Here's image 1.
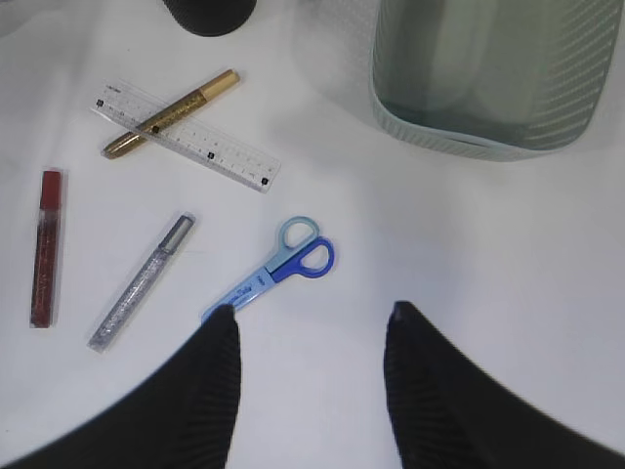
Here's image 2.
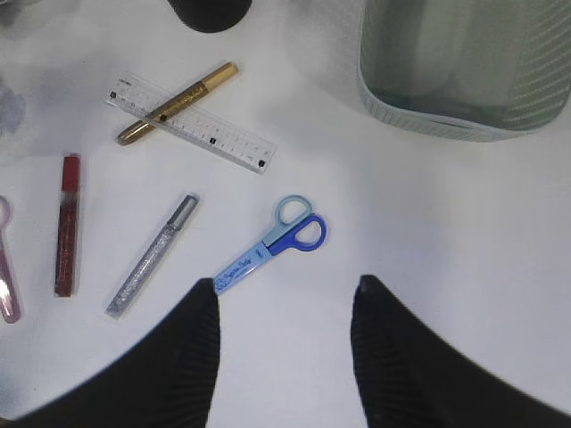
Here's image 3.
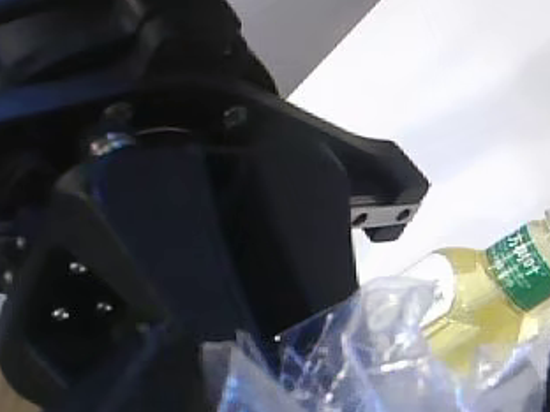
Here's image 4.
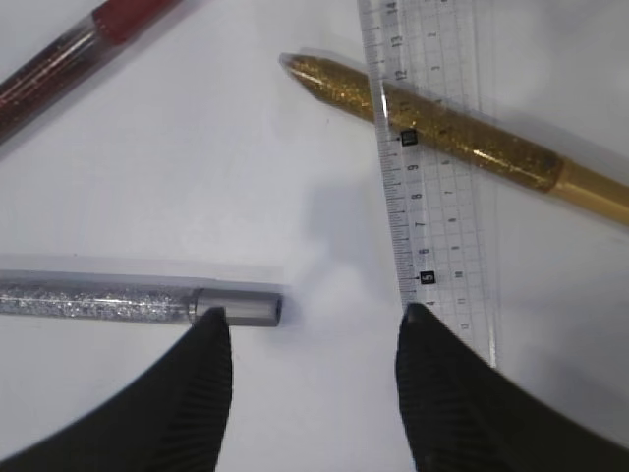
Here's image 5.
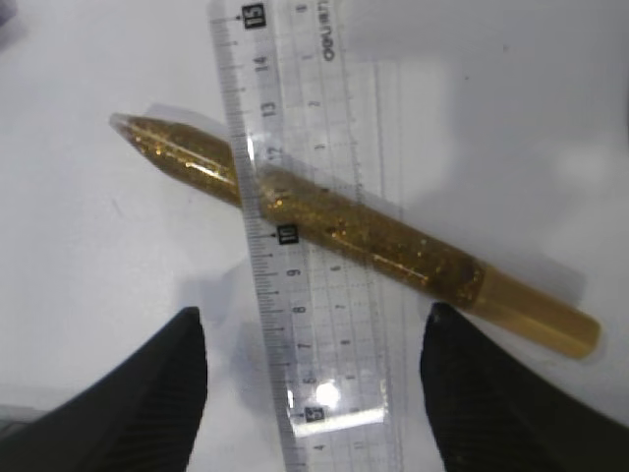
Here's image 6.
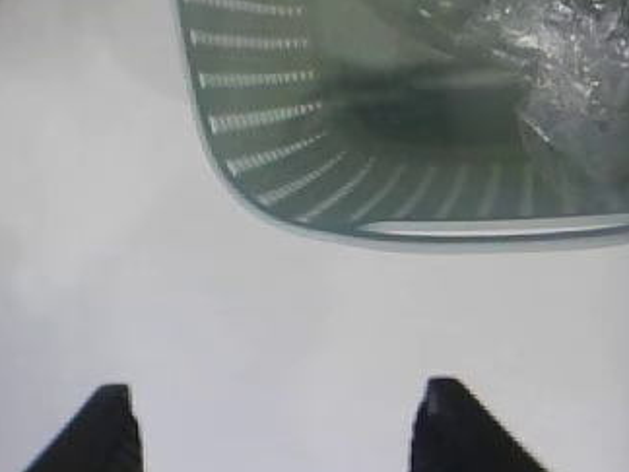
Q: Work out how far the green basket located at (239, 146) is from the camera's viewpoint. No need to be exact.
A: 25 centimeters.
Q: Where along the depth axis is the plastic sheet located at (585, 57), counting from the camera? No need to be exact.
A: 25 centimeters.
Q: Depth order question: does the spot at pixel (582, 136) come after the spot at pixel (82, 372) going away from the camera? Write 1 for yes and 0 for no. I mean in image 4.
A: 0
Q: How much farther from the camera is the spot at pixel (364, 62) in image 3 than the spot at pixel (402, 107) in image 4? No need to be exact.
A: 61 centimeters.
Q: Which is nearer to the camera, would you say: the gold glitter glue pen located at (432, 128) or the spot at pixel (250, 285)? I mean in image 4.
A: The gold glitter glue pen located at (432, 128).
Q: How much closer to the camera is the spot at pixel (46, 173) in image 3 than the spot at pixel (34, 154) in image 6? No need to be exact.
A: 19 centimeters.
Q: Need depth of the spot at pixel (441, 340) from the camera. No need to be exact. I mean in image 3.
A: 47 centimeters.
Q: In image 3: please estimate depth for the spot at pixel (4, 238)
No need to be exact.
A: 17 centimeters.
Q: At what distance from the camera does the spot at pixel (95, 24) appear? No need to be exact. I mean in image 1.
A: 43 centimeters.
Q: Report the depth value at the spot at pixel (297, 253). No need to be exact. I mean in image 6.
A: 33 centimeters.
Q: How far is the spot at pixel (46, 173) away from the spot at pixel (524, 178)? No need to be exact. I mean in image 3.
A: 44 centimeters.
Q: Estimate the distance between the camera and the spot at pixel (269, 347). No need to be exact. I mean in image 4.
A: 19 centimeters.
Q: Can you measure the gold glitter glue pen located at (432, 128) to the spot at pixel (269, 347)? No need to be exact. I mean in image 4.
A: 10 centimeters.
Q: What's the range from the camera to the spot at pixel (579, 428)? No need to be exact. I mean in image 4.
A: 7 centimeters.
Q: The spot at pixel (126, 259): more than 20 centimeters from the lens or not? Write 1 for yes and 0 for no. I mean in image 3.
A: 0
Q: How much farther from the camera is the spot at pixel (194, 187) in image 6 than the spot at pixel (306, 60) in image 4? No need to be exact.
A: 18 centimeters.
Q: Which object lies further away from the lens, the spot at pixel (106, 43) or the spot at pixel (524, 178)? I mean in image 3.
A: The spot at pixel (524, 178).
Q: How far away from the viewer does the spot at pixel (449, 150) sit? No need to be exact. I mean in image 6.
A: 31 centimeters.
